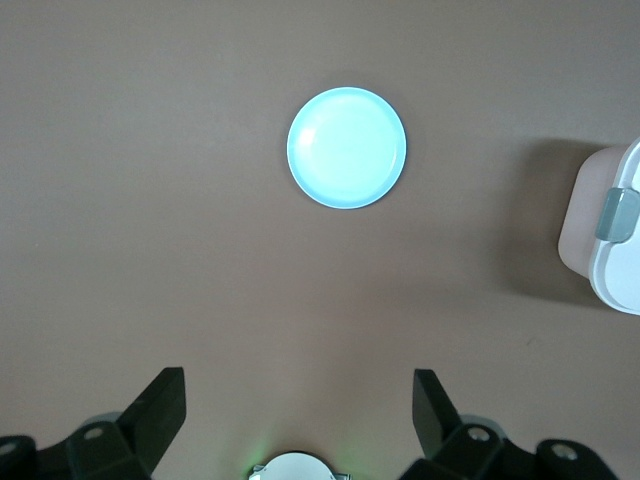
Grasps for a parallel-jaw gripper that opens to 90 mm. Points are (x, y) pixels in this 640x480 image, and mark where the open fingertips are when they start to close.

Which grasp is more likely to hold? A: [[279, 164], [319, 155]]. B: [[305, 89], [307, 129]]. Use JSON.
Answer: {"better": "A", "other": "finger_hits_object"}

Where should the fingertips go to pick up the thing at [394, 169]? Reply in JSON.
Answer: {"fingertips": [[283, 162], [315, 156]]}

